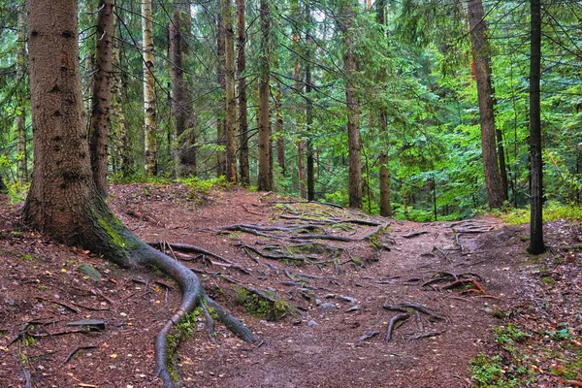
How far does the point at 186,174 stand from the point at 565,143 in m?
12.2

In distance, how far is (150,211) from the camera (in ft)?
29.8

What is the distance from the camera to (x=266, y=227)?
9180 millimetres

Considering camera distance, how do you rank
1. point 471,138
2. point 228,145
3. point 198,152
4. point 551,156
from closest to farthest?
point 551,156
point 228,145
point 471,138
point 198,152

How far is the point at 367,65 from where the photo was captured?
12273 millimetres

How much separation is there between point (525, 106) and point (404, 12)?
592 cm

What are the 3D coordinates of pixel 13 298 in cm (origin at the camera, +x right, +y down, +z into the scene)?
(-259, 97, 364)

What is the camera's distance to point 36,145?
15.8 feet

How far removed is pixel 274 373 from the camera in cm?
385

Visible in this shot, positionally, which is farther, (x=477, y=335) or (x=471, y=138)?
(x=471, y=138)

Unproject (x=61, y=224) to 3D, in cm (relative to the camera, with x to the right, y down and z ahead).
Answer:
(-291, 39, 497)

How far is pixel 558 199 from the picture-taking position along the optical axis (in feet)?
39.9

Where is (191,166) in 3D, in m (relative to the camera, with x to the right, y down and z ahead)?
(-3.82, -1.06, 15.04)

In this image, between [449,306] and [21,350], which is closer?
[21,350]

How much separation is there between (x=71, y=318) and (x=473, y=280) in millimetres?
5939

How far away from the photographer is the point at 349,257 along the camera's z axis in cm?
845

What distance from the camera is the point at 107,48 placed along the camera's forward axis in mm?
7637

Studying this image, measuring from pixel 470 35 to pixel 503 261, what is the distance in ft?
17.6

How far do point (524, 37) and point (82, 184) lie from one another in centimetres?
802

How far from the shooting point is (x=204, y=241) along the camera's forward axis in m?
7.50

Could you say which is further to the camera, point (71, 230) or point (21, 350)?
point (71, 230)

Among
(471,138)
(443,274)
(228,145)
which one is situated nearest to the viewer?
(443,274)

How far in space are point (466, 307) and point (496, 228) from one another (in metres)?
5.18
